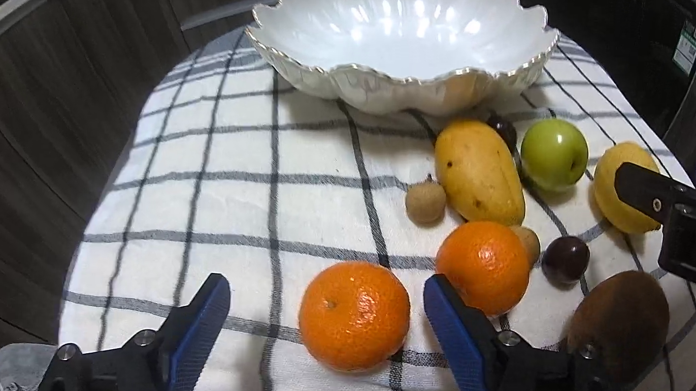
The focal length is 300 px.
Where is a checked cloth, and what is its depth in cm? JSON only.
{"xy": [230, 177], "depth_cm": 21.0}
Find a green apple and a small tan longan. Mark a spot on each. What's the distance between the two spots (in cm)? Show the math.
Green apple: at (553, 154), depth ≈ 14.0 cm
Small tan longan: at (425, 201), depth ≈ 15.6 cm
Difference in the image plane ≈ 8.5 cm
Depth difference = 15.6 − 14.0 = 1.6 cm
Distance = √(difference in the image plane² + depth difference²) = √(8.5² + 1.6²) = 8.6 cm
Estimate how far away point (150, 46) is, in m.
0.74
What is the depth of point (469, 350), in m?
0.07
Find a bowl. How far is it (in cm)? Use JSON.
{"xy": [398, 34], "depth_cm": 30.4}
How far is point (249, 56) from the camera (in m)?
0.33
